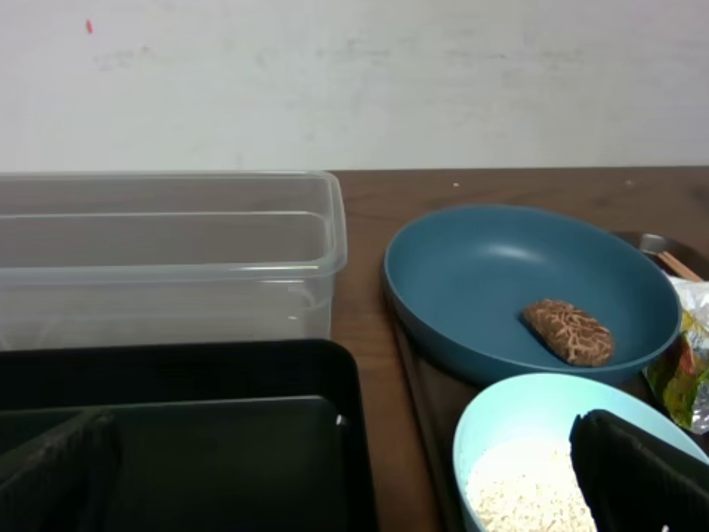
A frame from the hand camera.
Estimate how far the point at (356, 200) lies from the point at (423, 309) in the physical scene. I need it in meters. 0.209
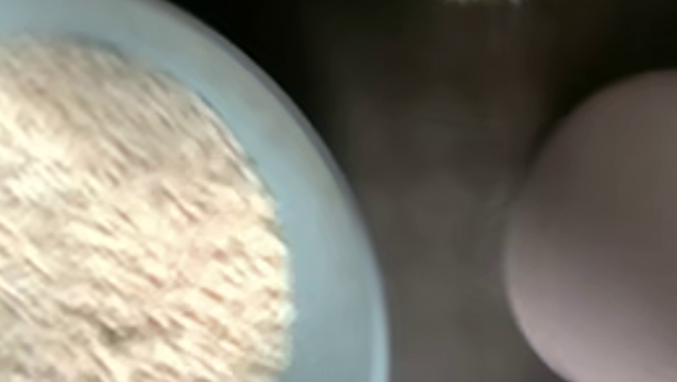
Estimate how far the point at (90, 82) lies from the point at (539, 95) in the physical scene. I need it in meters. 0.090
